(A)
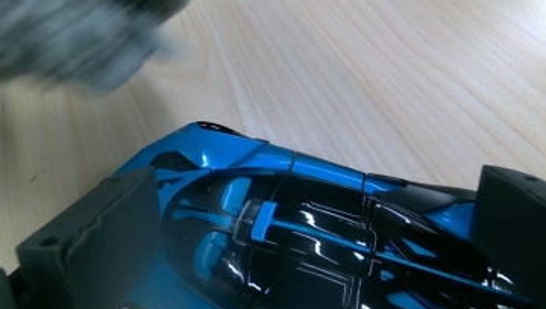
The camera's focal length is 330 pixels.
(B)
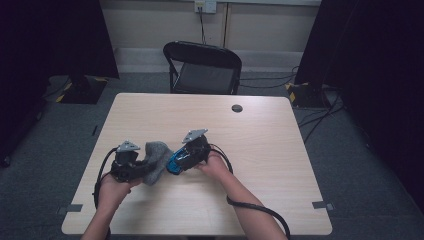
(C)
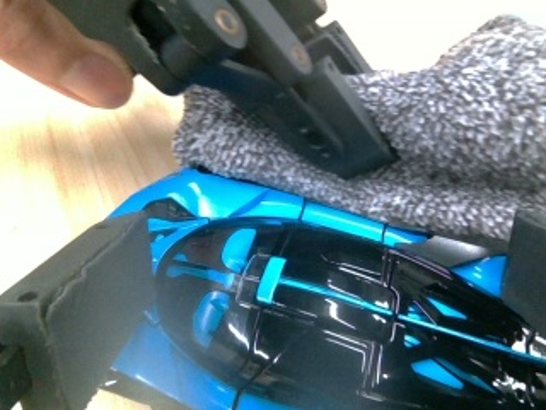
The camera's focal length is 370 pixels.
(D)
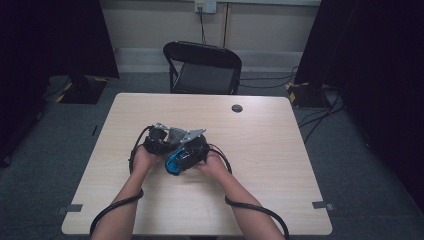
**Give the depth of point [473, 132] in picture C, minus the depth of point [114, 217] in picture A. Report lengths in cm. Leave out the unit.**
2.4

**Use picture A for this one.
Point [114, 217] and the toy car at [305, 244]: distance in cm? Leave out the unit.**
4.4

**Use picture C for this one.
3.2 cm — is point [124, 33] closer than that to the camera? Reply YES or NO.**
NO

